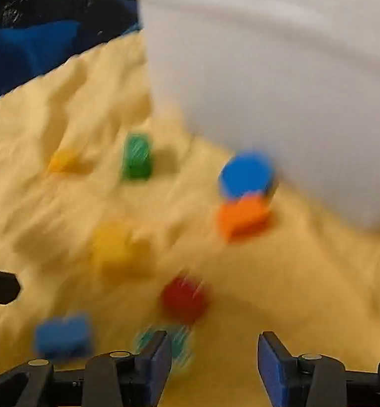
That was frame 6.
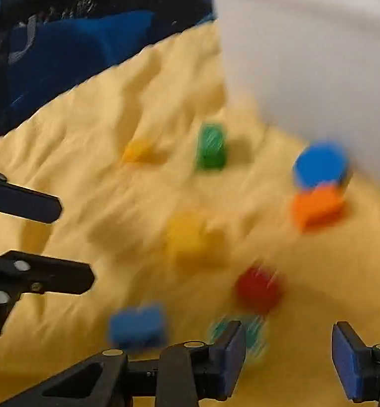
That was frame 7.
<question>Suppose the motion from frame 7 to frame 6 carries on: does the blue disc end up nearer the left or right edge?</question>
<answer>left</answer>
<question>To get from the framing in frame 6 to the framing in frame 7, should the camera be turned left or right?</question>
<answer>left</answer>
